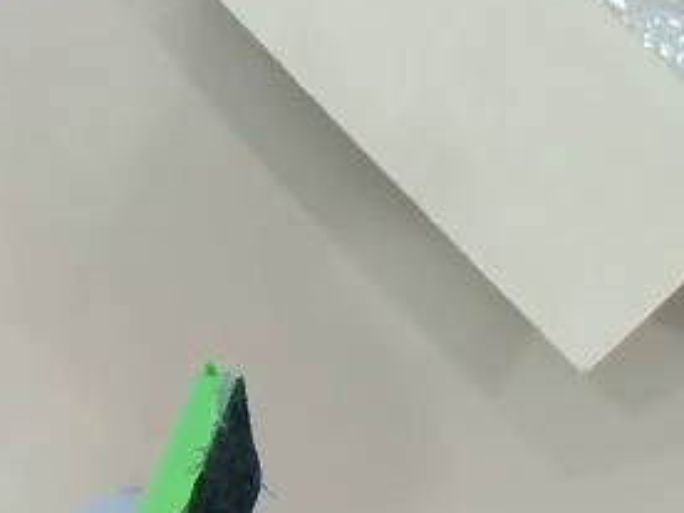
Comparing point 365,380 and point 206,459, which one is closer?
point 206,459

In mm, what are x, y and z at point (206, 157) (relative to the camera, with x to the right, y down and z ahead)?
(-76, -54, 500)

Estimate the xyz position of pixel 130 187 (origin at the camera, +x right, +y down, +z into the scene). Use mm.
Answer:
(-122, -37, 506)

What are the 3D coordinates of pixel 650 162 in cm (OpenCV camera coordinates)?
(13.3, -4.0, 37.3)

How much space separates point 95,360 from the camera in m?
0.499

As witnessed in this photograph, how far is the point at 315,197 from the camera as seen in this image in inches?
19.23

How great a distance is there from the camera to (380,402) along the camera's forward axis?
0.473 m

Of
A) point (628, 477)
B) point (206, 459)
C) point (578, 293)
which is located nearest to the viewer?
point (206, 459)

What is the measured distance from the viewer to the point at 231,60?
0.503 metres

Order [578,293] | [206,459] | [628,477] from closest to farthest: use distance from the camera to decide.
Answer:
1. [206,459]
2. [578,293]
3. [628,477]

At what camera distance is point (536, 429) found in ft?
1.505

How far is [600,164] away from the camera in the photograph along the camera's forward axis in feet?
1.254

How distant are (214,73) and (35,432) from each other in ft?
0.764

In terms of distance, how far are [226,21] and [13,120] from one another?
0.146m

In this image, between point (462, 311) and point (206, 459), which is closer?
point (206, 459)

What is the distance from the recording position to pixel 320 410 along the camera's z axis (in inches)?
18.79

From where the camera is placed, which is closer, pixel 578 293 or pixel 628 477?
pixel 578 293

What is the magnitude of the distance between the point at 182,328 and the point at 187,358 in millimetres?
17

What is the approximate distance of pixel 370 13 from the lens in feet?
1.360

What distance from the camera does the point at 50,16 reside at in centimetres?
52.5

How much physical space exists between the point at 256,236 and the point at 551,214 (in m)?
0.170

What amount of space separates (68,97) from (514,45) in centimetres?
27.4

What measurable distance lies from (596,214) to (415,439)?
159mm
